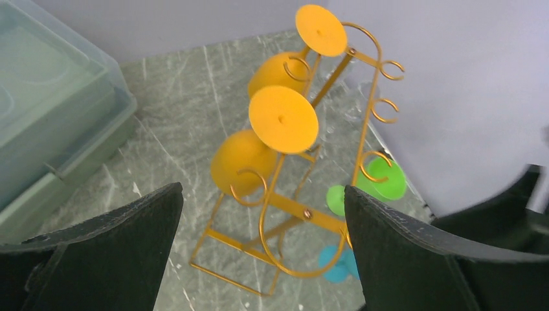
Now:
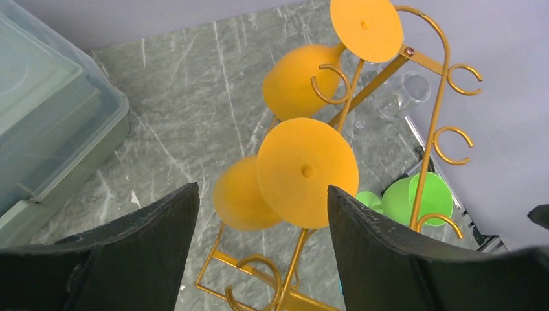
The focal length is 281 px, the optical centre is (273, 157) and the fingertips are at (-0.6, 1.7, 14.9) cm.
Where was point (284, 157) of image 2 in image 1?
[265, 110]
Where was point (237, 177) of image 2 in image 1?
[230, 145]
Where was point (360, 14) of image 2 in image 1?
[316, 26]
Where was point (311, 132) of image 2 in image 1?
[283, 94]
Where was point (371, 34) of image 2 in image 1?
[325, 38]
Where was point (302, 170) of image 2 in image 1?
[279, 119]
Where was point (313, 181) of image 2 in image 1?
[286, 126]
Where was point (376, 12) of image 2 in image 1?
[327, 24]
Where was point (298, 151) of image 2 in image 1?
[275, 106]
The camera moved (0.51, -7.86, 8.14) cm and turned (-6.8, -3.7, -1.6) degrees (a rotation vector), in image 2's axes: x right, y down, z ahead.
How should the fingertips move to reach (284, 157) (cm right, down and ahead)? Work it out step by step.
Match in image 1: (265, 110)
Lens distortion: small
Corrected for the turn = (265, 110) rotated by (6.8, 3.7, 1.6) degrees = (285, 75)
Shift in y = 75 - 157 = -82 px
Pixels from centre = 75 - 157 = -82 px
Depth = (focal length * move down - pixels from centre * move ahead) / shift = (281 * (-7.86) - (-82) * 8.14) / (-82) = (-2208.66 - (-667.48)) / (-82) = -1541.18 / (-82) = 18.8 cm
Right of the camera = (x - centre x) * depth / focal length = (284 - 273) * 18.8 / 281 = 0.7 cm
Down from the camera = (y - centre y) * depth / focal length = (157 - 157) * 18.8 / 281 = 0.0 cm
Offset = (right, down, depth) - fingertips = (0.7, 0.0, 18.8) - (-0.6, 1.7, 14.9) = (1.3, -1.7, 3.9) cm
Between the fingers? no
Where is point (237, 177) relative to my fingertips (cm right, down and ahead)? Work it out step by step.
Match in image 1: (230, 145)
Lens distortion: small
Corrected for the turn = (230, 145) rotated by (6.8, 3.7, 1.6) degrees = (249, 111)
Shift in y = 111 - 177 = -66 px
Pixels from centre = 111 - 157 = -46 px
Depth = (focal length * move down - pixels from centre * move ahead) / shift = (281 * (-7.86) - (-46) * 8.14) / (-66) = (-2208.66 - (-374.44)) / (-66) = -1834.22 / (-66) = 27.8 cm
Right of the camera = (x - centre x) * depth / focal length = (237 - 273) * 27.8 / 281 = -3.6 cm
Down from the camera = (y - centre y) * depth / focal length = (177 - 157) * 27.8 / 281 = 2.0 cm
Offset = (right, down, depth) - fingertips = (-3.6, 2.0, 27.8) - (-0.6, 1.7, 14.9) = (-3.0, 0.3, 12.9) cm
Between the fingers? no
